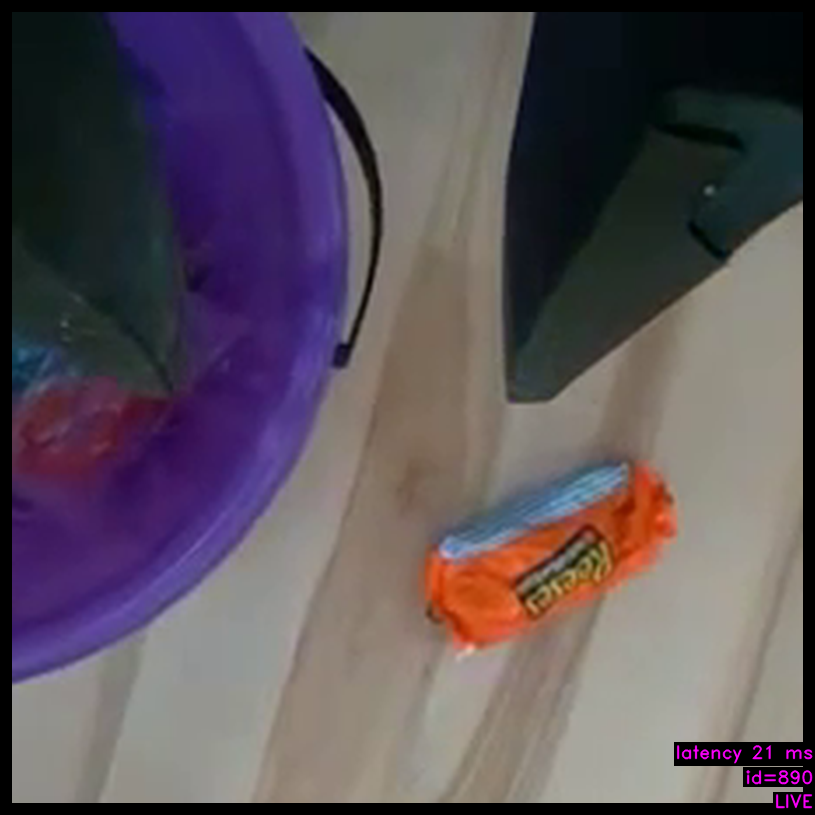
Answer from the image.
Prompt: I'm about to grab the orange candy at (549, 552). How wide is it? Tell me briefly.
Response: Probably around 3.7 centimetres.

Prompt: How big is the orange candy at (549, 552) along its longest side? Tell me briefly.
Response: Maybe 8.1 centimetres.

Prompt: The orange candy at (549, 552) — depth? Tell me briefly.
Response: It's roughly 33.8 centimetres from the lens.

